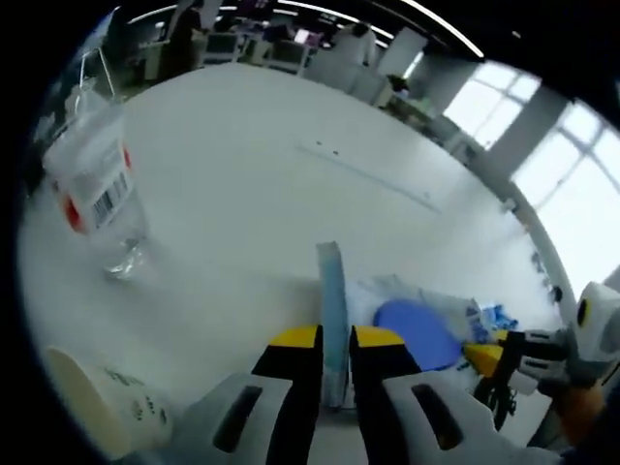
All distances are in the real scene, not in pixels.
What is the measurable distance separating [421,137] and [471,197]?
1.195 feet

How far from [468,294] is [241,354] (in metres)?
0.300

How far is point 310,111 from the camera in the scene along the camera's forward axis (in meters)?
0.395

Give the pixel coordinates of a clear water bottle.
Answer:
(97,194)

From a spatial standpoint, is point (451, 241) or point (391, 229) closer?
point (391, 229)

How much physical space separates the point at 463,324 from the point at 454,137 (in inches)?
111.45

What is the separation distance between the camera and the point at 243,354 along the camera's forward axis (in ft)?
0.370

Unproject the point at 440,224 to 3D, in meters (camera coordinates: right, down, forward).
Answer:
(0.194, -0.026, 0.330)

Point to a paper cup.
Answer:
(97, 412)

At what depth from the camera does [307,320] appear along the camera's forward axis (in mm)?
148

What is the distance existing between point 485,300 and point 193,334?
39.3cm

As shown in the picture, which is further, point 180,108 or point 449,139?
point 449,139

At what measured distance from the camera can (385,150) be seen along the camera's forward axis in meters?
0.419

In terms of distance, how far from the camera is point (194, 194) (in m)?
0.166

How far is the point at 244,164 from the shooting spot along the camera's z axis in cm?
21.7

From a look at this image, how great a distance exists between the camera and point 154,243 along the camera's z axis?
0.123 m

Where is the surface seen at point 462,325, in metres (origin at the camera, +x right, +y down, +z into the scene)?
(0.142, 0.093, 0.175)

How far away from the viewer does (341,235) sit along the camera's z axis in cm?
21.3

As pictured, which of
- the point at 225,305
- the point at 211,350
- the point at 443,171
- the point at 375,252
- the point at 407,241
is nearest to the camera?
the point at 211,350
